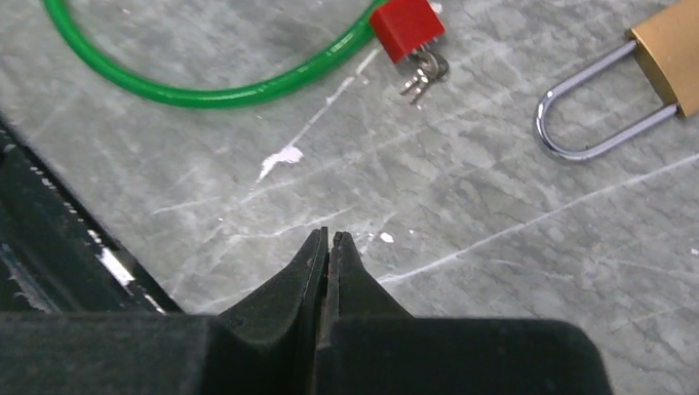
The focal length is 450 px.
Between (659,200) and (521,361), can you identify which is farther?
(659,200)

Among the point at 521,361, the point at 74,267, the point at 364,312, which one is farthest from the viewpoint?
the point at 74,267

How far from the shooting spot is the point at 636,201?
9.91 inches

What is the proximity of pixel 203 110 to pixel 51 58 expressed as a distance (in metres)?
0.124

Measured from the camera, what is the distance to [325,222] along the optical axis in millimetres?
282

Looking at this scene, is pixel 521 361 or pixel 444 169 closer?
pixel 521 361

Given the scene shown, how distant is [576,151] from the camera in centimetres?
25.2

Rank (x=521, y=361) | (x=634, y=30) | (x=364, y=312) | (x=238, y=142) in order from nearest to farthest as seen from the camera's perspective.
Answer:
1. (x=521, y=361)
2. (x=364, y=312)
3. (x=634, y=30)
4. (x=238, y=142)

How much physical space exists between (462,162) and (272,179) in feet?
0.392

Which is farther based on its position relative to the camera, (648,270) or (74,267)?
(74,267)

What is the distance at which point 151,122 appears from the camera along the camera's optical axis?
0.300 meters

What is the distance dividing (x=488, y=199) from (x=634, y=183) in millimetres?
81

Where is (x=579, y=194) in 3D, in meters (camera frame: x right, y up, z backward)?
(0.133, 0.002, -0.257)

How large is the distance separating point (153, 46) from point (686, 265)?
1.163 feet

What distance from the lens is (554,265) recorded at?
0.855 feet

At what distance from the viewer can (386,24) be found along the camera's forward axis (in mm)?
242

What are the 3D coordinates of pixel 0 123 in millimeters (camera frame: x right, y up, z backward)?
(-254, 54, -319)

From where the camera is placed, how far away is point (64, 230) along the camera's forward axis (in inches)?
12.35

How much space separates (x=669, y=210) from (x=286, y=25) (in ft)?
0.826

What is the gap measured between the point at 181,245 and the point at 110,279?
0.059 meters

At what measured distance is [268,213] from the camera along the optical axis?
0.289m

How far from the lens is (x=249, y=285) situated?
0.293 meters

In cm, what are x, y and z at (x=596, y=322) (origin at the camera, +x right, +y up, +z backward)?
(14.3, -7.2, -25.8)
